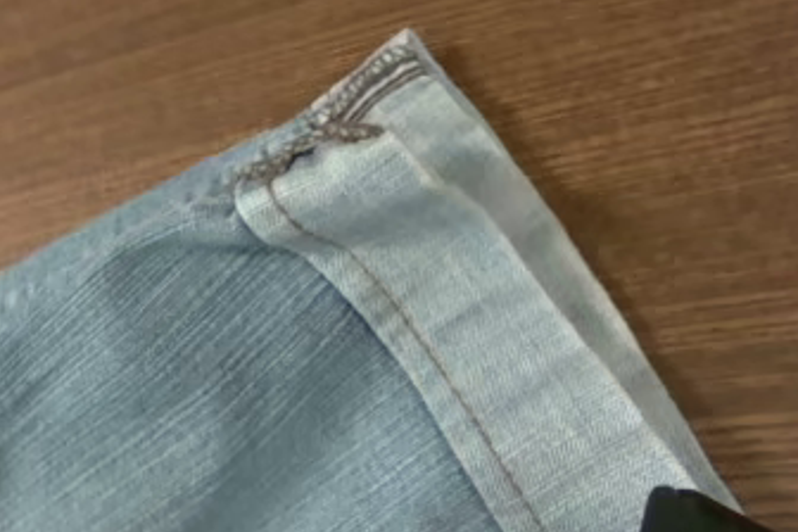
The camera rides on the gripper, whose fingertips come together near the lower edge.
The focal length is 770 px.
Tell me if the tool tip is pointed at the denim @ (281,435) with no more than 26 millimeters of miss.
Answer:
No.
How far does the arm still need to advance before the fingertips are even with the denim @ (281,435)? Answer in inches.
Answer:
2.8
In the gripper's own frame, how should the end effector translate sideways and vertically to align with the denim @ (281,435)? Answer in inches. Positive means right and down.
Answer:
-0.1, 1.7
